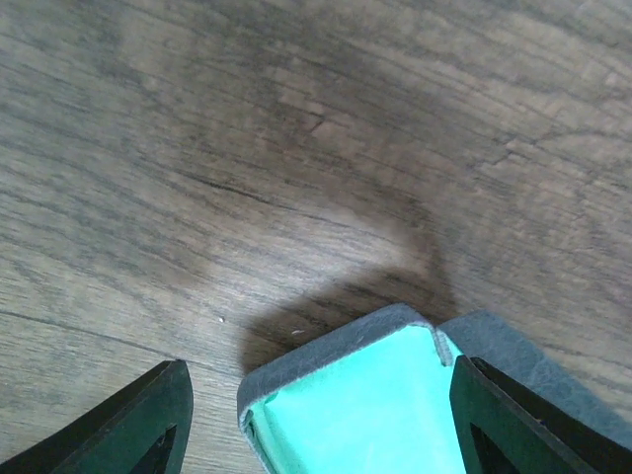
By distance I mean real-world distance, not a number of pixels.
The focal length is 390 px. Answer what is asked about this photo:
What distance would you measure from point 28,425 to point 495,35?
19.1 cm

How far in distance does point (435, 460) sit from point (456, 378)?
84 mm

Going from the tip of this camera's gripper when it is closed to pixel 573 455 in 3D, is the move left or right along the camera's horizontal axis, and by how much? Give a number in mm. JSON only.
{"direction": "right", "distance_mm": 34}

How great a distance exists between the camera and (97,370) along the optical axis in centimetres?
12.4

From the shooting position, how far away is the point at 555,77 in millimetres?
118

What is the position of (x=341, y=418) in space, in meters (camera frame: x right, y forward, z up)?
(0.008, 0.140, -0.065)

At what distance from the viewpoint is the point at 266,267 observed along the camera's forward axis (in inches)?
4.82

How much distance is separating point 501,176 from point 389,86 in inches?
1.89

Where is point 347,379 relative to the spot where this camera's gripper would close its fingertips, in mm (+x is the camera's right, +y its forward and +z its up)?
(9, 39, -14)

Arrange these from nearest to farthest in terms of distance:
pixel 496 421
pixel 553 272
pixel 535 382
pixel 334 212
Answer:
pixel 496 421 → pixel 535 382 → pixel 334 212 → pixel 553 272

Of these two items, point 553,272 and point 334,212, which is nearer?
point 334,212

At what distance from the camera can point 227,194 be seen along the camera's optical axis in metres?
0.113

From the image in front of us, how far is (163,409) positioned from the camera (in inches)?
3.10

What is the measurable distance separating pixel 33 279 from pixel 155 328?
0.122 feet

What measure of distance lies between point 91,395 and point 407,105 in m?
0.137

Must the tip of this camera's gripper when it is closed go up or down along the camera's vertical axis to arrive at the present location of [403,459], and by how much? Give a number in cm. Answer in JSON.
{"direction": "down", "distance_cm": 5.3}

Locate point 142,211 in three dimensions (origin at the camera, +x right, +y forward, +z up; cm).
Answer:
(-5.1, 11.1, 0.8)

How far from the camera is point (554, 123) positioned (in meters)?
0.123

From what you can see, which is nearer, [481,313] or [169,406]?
[169,406]

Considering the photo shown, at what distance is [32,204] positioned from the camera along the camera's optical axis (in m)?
0.105

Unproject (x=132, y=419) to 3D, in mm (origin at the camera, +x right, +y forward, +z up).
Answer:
(-33, 67, -31)

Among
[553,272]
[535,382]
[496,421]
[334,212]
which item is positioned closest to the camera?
[496,421]

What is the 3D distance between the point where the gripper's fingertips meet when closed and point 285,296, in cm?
3.8

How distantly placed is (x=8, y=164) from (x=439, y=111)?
121 mm

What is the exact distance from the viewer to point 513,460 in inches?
2.61

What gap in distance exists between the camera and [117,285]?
4.58 inches
